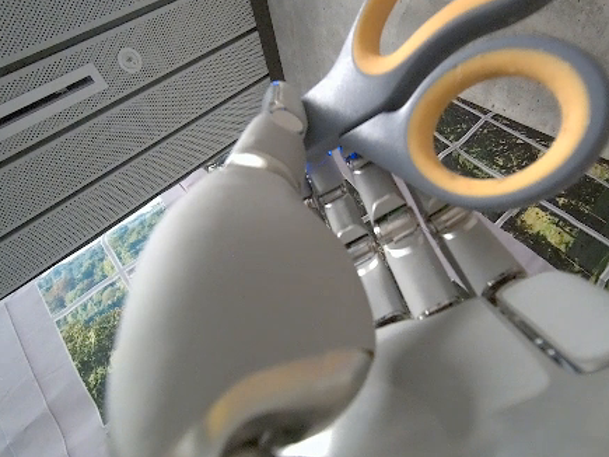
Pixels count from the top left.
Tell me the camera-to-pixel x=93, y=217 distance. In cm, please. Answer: 139cm
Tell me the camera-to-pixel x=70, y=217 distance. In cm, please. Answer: 134cm
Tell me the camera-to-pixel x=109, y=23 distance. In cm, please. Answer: 114cm
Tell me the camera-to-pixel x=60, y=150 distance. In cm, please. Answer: 123cm
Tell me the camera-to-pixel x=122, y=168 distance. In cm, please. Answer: 137cm
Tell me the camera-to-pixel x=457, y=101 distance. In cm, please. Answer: 83cm
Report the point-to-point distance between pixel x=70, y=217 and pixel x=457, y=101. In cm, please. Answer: 143cm
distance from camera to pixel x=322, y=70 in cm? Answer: 136cm
